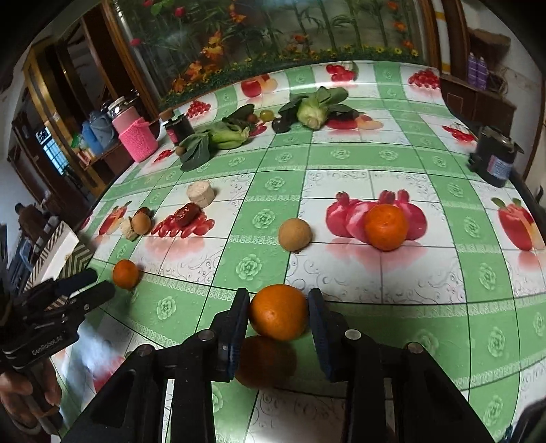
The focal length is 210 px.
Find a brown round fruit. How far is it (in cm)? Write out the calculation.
Pixel: (295, 235)
Edge pixels: (279, 244), (309, 225)
Size in the image = √((309 - 279)² + (244 - 225)²) = 36 px
Real size ≈ 2.6 cm
Distance = focal length × real size / size in the image = 210 × 2.6 / 36 = 15.2 cm
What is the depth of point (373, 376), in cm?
5.3
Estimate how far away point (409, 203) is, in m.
0.158
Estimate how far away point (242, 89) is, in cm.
40.9
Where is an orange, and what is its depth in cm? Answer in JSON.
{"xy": [278, 312], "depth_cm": 10.4}
